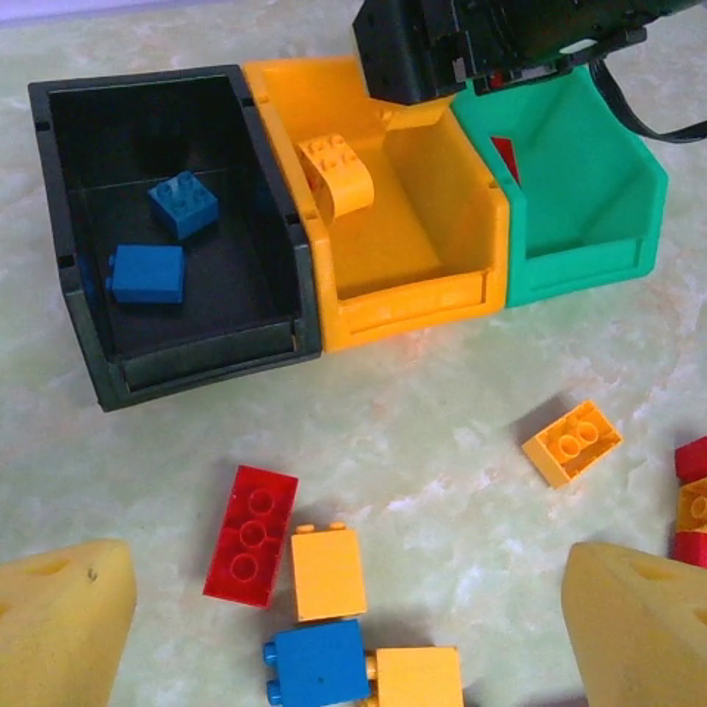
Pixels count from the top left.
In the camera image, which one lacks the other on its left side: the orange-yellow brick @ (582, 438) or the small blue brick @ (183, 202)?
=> The small blue brick.
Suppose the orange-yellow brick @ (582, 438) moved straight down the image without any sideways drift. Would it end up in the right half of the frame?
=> Yes.
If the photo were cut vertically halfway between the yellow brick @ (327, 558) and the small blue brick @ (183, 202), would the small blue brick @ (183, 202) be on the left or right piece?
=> Left.
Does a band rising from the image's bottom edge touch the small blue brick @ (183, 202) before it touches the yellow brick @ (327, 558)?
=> No.
